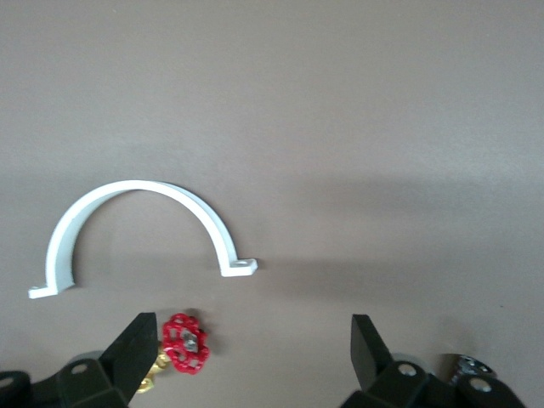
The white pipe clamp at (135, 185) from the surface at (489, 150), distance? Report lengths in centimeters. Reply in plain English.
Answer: The Euclidean distance from the white pipe clamp at (135, 185) to the surface at (489, 150) measures 30.8 centimeters.
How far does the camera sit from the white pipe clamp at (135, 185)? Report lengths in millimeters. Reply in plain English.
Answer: In this image, the depth of the white pipe clamp at (135, 185) is roughly 279 millimeters.
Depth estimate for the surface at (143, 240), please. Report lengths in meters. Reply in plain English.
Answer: The surface at (143, 240) appears at a camera distance of 0.303 meters.
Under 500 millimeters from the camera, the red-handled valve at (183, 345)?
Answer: yes
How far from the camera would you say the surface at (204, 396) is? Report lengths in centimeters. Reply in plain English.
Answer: The estimated depth of the surface at (204, 396) from the camera is 31.5 centimeters.
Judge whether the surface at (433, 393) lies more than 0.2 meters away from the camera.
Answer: no
